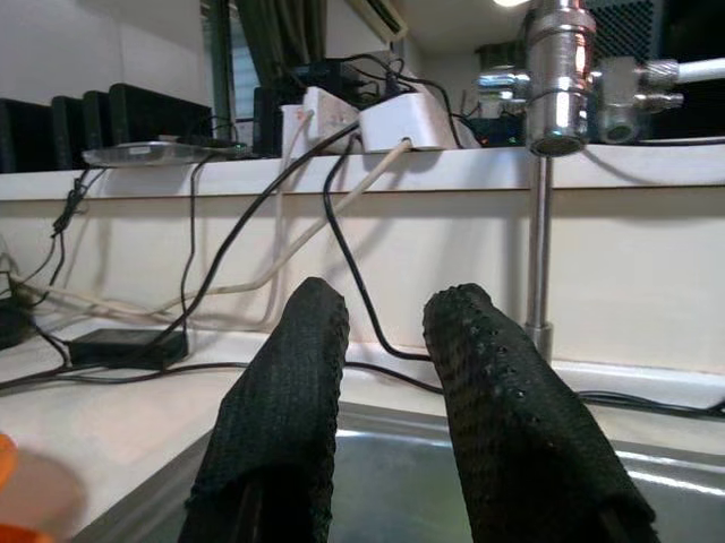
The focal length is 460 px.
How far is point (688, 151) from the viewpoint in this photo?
1.135ft

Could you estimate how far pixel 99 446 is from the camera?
0.385 metres

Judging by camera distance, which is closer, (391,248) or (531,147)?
(531,147)

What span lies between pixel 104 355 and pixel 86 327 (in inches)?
4.42

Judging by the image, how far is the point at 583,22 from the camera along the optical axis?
18.8 cm

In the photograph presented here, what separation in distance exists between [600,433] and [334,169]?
0.366 metres

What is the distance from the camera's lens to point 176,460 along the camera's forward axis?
1.187 ft

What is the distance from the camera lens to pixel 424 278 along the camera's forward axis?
1.540ft

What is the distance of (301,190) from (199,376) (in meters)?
0.246

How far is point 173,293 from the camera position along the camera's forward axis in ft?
1.912

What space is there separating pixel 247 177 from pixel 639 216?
0.380m

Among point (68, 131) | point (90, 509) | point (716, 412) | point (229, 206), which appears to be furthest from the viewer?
point (68, 131)

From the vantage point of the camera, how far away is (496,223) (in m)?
0.434

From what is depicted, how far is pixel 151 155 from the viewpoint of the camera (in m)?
0.478

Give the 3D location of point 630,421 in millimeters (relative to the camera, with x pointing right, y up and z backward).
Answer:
(234, -136, -391)

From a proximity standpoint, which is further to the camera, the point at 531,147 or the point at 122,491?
the point at 122,491

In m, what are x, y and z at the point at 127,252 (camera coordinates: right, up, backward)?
(-0.316, 0.018, -0.603)

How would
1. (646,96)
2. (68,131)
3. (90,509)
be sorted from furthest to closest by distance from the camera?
(68,131)
(90,509)
(646,96)

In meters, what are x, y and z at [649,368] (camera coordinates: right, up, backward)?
(0.265, -0.094, -0.414)

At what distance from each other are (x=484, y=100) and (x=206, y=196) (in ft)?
1.350

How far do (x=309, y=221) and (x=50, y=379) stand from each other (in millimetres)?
350

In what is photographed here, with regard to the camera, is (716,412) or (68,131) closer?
(716,412)

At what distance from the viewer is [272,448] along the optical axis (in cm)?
5.7
